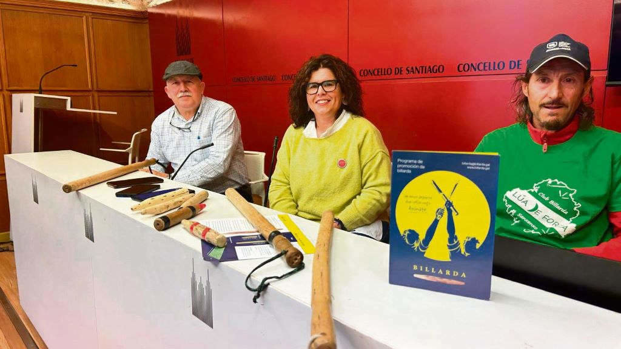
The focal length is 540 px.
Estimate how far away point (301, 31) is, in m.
3.291
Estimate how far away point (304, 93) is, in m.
2.269
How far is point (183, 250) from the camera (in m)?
1.413
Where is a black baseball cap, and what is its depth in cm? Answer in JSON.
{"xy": [559, 51], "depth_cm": 172.9}
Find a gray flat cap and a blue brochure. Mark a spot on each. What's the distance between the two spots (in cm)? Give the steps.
Gray flat cap: at (181, 69), depth ≈ 255.5 cm
Blue brochure: at (443, 222), depth ≈ 115.3 cm
Offset in the image plane ≈ 107.9 cm
Depth offset = 255.5 - 115.3 = 140.2 cm
Distance = √(offset in the image plane² + depth offset²) = √(107.9² + 140.2²) = 176.9 cm
